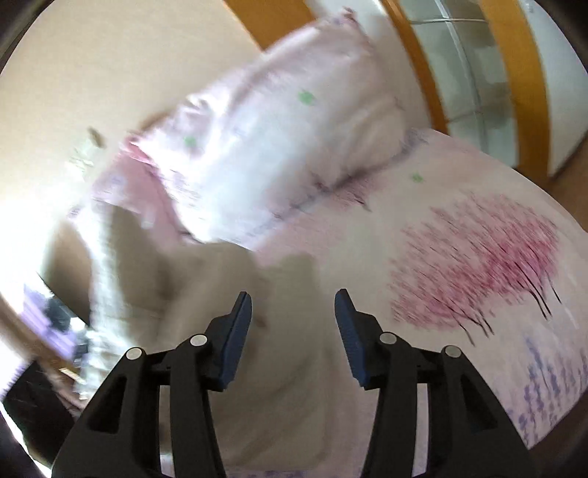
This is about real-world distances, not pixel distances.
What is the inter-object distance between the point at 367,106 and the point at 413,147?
149 millimetres

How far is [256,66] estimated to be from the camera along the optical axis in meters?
0.275

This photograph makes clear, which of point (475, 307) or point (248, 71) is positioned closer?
point (475, 307)

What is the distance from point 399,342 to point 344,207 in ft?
1.040

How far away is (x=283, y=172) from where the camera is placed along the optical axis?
0.359m

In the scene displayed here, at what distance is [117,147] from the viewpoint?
44.9 cm

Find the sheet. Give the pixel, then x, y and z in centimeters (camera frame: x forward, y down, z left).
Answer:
(478, 257), at (18.7, 1.9, -20.2)

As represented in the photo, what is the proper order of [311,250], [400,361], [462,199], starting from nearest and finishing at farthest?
[400,361] < [462,199] < [311,250]

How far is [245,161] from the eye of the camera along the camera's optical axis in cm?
35.6

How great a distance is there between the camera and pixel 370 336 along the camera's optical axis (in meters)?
0.080

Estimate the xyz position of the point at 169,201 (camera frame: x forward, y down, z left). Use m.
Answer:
(0.501, -0.097, 0.308)

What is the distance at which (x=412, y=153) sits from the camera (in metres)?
0.371

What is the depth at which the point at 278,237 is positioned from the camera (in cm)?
40.6

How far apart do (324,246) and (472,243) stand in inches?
8.31

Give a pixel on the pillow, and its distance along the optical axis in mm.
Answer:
[279,139], 326 mm

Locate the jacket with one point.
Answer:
(228, 294)

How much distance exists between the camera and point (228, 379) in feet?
0.218

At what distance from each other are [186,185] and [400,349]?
0.455 metres

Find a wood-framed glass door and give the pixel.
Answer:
(478,74)

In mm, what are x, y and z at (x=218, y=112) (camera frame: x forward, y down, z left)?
(320, -213, 125)

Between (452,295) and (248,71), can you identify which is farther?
(248,71)
